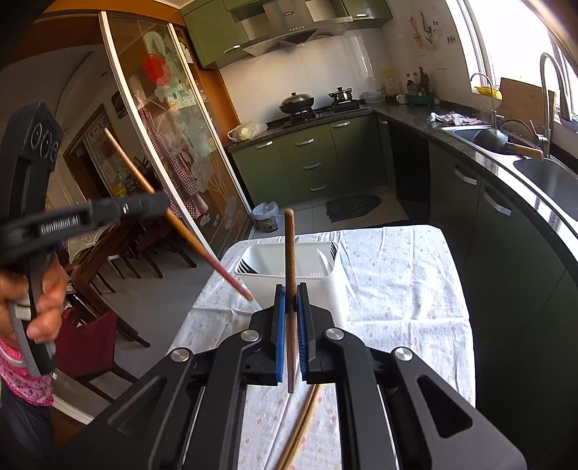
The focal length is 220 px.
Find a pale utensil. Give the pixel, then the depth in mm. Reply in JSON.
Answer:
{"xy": [322, 261], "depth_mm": 298}

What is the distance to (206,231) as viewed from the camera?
4.525ft

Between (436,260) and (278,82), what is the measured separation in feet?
7.259

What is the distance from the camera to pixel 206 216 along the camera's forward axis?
1405mm

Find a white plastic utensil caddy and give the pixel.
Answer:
[275, 278]

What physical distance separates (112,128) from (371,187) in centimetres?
344.3

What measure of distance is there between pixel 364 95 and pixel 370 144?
0.665 metres

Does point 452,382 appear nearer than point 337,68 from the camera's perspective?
Yes

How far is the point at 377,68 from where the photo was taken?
1.622 m

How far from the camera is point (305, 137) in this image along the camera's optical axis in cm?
169.1

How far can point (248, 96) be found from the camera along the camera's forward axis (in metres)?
1.947

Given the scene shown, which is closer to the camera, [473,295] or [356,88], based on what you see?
[473,295]

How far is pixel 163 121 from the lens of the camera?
105.6 cm

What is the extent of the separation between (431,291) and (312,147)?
164.5 cm

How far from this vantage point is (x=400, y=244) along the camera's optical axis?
45.3 centimetres

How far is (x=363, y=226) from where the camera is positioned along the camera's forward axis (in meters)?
1.680

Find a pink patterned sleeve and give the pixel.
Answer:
(22, 376)

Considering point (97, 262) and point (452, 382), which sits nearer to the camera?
point (452, 382)

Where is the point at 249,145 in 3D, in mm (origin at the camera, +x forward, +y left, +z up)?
(1766, 319, 795)

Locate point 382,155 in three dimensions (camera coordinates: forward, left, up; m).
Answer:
(1.704, -0.817, 0.721)

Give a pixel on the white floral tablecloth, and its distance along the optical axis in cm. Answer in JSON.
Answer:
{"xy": [397, 289], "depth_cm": 37.2}
